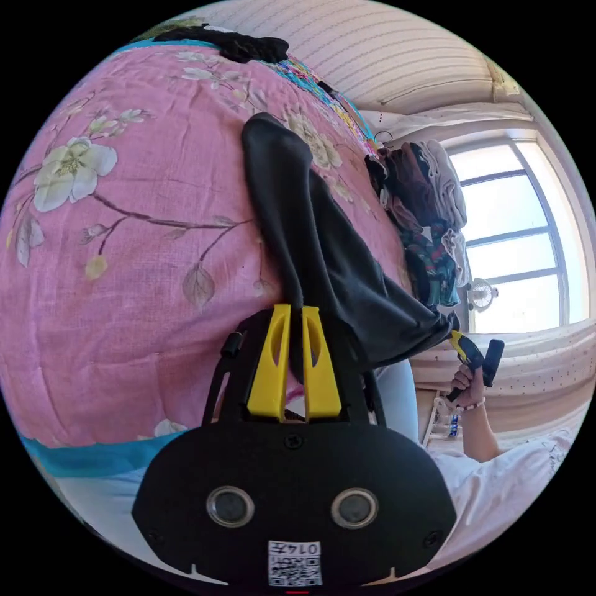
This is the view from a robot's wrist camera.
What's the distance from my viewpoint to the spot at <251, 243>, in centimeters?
13.8
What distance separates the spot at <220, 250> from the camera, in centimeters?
11.8
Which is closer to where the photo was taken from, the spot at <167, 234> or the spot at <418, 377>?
spot at <167, 234>
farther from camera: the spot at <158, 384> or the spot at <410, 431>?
spot at <410, 431>
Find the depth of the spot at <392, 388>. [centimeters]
36.0
